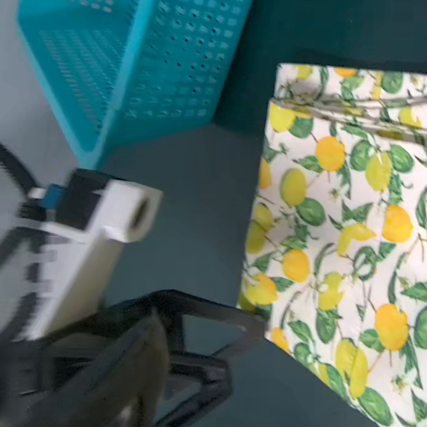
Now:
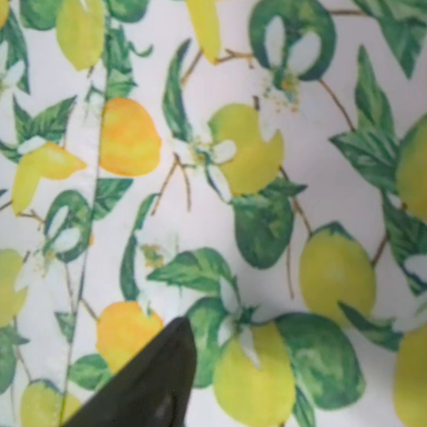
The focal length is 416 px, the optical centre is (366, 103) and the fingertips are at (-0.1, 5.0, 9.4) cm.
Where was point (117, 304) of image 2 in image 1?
[385, 305]
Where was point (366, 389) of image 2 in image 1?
out of view
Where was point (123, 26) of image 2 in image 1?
[399, 173]
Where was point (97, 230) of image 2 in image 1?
[378, 267]
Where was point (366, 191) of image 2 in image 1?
out of view
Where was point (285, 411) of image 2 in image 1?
out of view
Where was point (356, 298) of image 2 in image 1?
out of view
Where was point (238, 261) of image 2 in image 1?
out of view
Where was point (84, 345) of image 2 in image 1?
[368, 323]
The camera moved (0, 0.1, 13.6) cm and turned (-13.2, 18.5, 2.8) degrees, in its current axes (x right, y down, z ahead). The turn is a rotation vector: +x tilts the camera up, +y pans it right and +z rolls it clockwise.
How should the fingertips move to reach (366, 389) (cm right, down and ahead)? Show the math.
Match in image 1: out of view, so can't triangulate
Estimated depth ≈ 9.3 cm
Right of the camera ≈ 0.0 cm
Down from the camera ≈ 6.0 cm
Offset = (right, down, depth) − fingertips = (0.0, 6.0, 9.3) − (-0.1, 5.0, 9.4) = (0.1, 1.0, -0.1) cm
Between the fingers? yes
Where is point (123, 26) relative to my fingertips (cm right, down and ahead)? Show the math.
Match in image 1: (399, 173)
Lens distortion: small
With the camera's turn undone = (399, 173) rotated by (13.2, -18.5, -2.8) degrees = (263, 78)
Shift in x = 263 − 123 = 140 px
Pixels from centre = 263 − 366 = -103 px
Depth = (focal length × move right − pixels from centre × move ahead) ÷ shift = (416 × 0 − (-103) × 13.6) ÷ 140 = (0 − (-1400.8)) ÷ 140 = 1400.8 ÷ 140 = 10.0 cm
Right of the camera = (x − centre x) × depth ÷ focal length = (123 − 366) × 10.0 ÷ 416 = -5.8 cm
Down from the camera = (y − centre y) × depth ÷ focal length = (26 − 103) × 10.0 ÷ 416 = -1.9 cm
Offset = (right, down, depth) − fingertips = (-5.8, -1.9, 10.0) − (-0.1, 5.0, 9.4) = (-5.7, -6.9, 0.6) cm
Between the fingers? no
